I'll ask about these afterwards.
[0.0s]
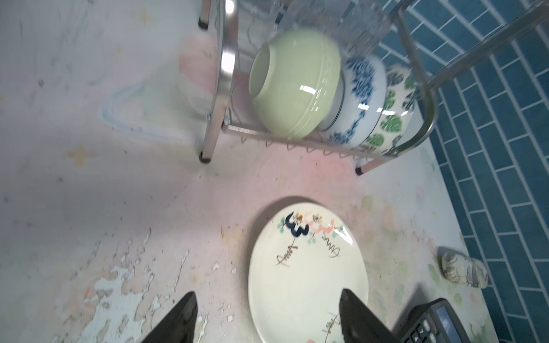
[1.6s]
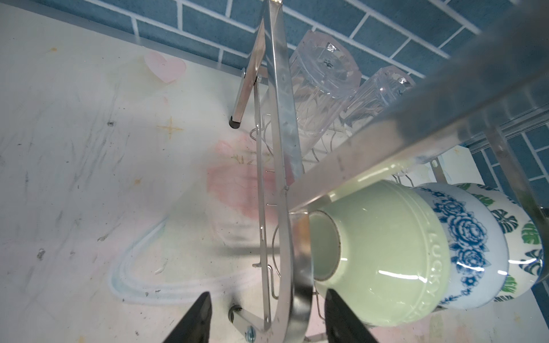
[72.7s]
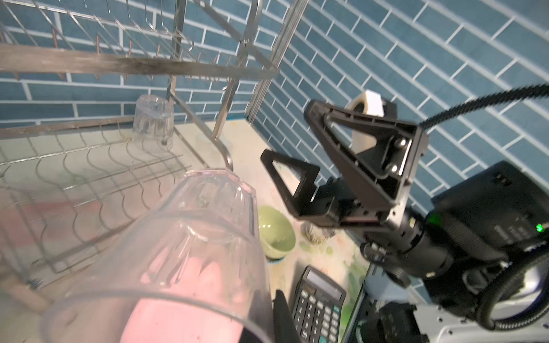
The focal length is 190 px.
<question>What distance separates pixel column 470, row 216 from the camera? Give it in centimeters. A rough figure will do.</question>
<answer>15 centimetres</answer>
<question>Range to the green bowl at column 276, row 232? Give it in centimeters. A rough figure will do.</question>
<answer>45 centimetres</answer>
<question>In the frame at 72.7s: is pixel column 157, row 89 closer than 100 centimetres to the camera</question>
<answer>yep</answer>
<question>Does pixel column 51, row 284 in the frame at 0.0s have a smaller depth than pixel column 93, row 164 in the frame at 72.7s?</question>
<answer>yep</answer>
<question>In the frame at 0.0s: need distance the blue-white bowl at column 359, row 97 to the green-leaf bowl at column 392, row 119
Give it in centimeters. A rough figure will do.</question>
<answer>7 centimetres</answer>
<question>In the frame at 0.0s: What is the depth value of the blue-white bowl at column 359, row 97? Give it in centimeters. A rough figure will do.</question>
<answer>23 centimetres</answer>
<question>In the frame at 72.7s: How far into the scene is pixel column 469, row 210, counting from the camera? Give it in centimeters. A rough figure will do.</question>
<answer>15 centimetres</answer>
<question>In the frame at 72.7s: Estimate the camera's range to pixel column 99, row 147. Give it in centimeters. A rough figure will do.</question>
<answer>43 centimetres</answer>
